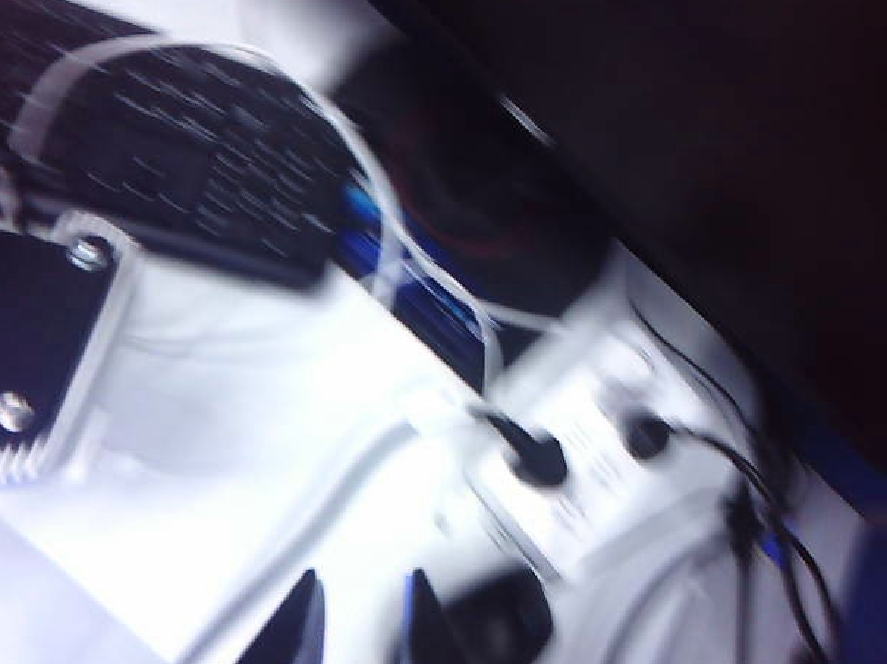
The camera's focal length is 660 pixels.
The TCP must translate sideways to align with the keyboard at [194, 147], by 0.136 m left.
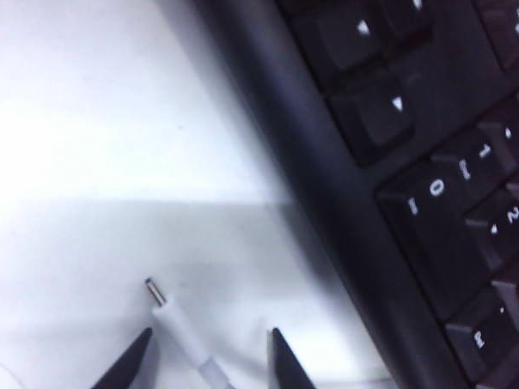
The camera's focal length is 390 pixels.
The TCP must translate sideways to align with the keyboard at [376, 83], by 0.039 m right.
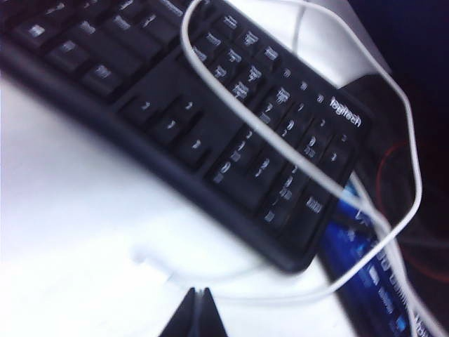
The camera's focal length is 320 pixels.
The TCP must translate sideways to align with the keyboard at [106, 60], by 0.066 m left.
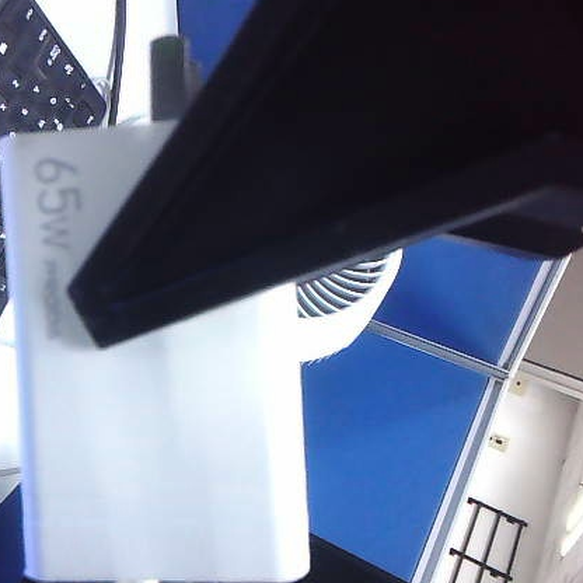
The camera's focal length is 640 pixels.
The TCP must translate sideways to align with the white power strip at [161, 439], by 0.001 m right.
